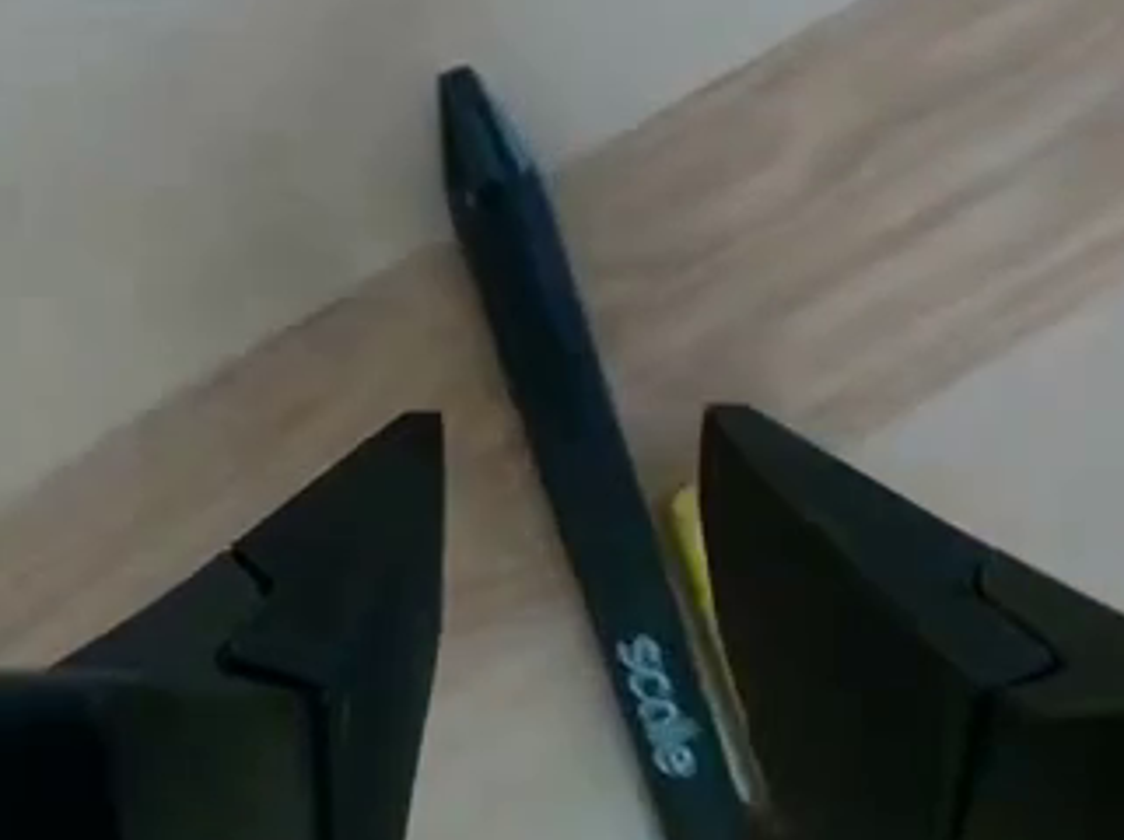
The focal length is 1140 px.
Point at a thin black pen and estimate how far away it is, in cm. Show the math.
Position in the image: (554, 379)
Edge pixels: (543, 496), (632, 466)
Apparent size = sqrt((632 - 543)**2 + (496 - 466)**2) = 94 px
Actual size ~ 1.0 cm
Distance from the camera = focal length * actual size / apparent size = 1140 * 1.0 / 94 = 12.1 cm
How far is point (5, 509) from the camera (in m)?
0.118
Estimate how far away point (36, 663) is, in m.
0.122
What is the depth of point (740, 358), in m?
0.129
